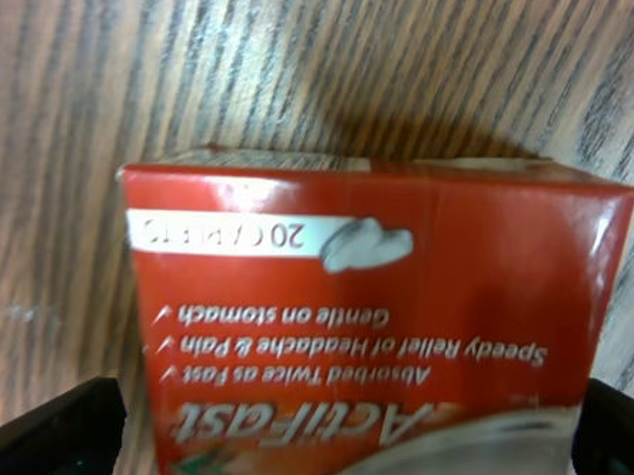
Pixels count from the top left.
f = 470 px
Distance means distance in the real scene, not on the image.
Measured point to point, the point at (324, 362) and the point at (328, 59) are 54 mm apart.
The z-distance from the camera to the point at (493, 113) is 86 mm.
The camera sees the point at (171, 342) at a depth of 69 mm.
